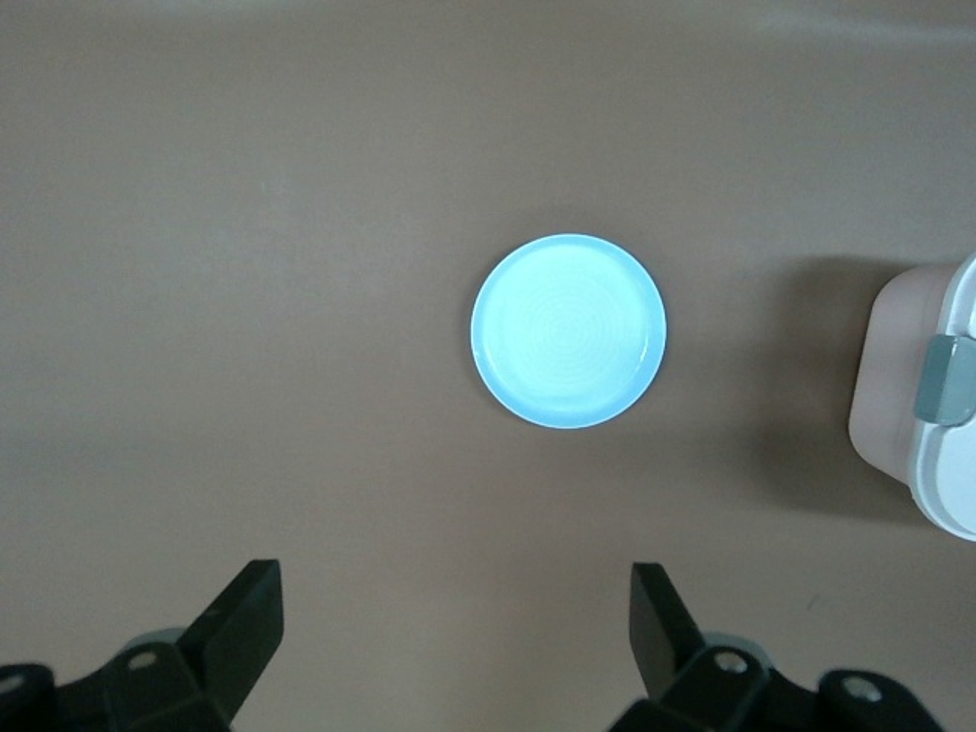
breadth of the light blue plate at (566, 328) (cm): 19
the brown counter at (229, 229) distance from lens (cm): 58
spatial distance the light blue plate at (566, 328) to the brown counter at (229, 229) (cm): 35
